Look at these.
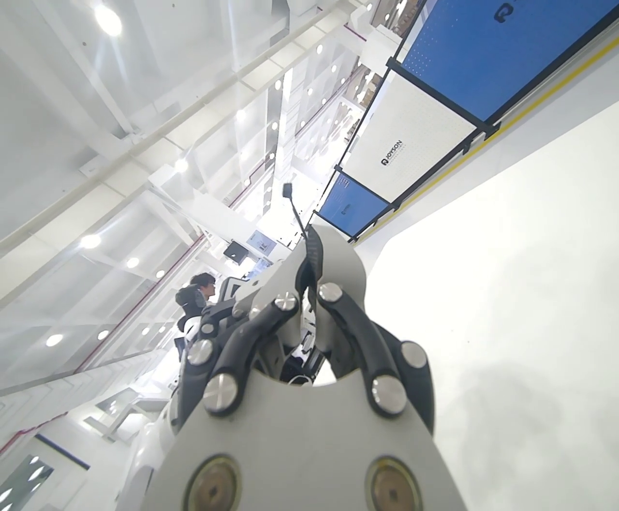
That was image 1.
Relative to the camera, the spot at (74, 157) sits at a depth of 14.6 feet.
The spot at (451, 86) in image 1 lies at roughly 6.1 feet from the camera.
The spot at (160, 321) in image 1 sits 25.1 feet from the camera.
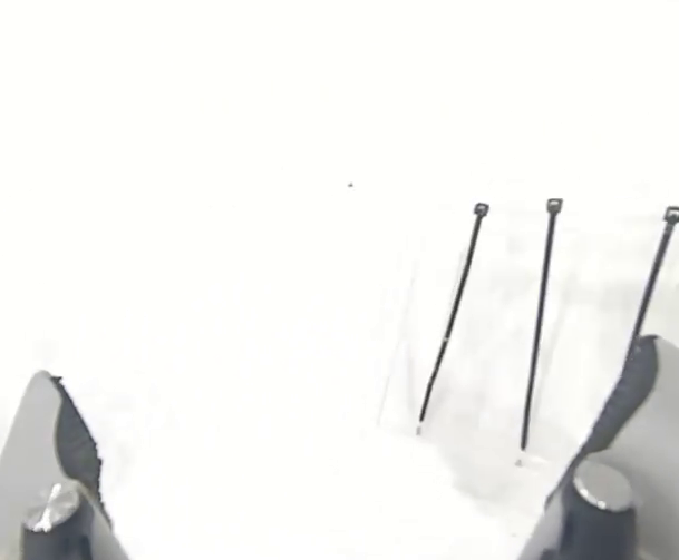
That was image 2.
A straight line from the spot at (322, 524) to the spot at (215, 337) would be 0.4 feet long.
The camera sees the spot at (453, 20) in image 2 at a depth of 0.9 feet.
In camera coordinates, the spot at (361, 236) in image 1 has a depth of 12.9 feet.
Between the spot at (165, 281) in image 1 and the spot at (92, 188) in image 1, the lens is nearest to the spot at (92, 188) in image 1.
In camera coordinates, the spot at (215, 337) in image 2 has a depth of 1.0 feet.
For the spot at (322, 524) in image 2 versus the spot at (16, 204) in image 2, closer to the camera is the spot at (322, 524) in image 2.
